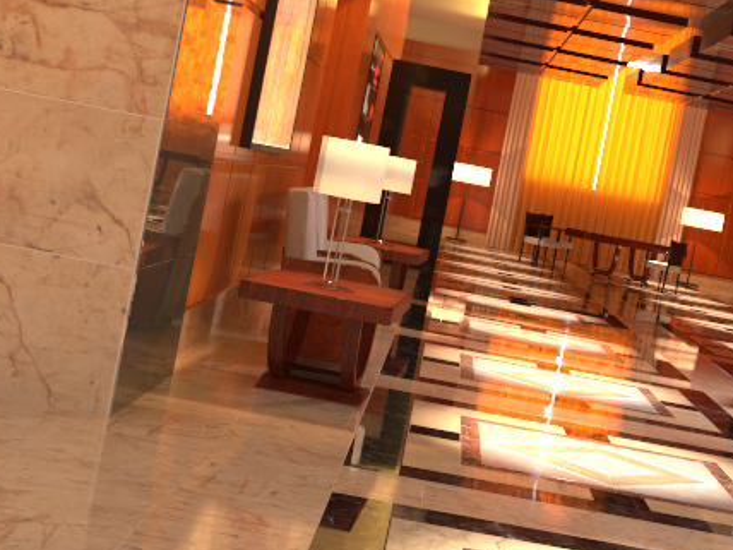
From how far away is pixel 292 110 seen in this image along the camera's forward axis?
1017 centimetres

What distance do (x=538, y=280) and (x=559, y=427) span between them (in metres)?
13.6

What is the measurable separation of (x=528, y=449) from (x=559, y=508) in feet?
3.99

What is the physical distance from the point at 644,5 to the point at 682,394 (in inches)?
231

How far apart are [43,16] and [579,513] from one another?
2.85 metres

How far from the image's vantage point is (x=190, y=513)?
15.9 ft

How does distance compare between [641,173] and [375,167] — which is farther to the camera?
[641,173]

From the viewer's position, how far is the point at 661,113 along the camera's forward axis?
29.8 metres

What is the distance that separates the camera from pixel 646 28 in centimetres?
1692

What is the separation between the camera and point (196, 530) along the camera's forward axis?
183 inches

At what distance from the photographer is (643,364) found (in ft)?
40.0

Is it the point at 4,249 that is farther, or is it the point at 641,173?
the point at 641,173

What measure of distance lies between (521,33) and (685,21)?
172 inches

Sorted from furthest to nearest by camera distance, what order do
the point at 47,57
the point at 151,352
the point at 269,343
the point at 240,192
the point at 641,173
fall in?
1. the point at 641,173
2. the point at 240,192
3. the point at 269,343
4. the point at 151,352
5. the point at 47,57

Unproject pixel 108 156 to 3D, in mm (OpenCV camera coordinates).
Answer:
(-1003, -465, 6076)

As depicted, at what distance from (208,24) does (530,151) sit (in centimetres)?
2390

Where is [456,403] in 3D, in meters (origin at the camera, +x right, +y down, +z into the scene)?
(0.49, 0.69, 8.18)

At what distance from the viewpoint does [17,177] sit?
6.10 meters

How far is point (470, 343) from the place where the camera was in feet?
37.2

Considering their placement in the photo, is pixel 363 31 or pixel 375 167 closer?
pixel 375 167

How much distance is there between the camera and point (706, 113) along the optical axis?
2985 centimetres

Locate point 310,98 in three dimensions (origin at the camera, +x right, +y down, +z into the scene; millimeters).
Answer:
(-421, -1355, 11711)

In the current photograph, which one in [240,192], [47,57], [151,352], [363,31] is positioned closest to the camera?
[47,57]
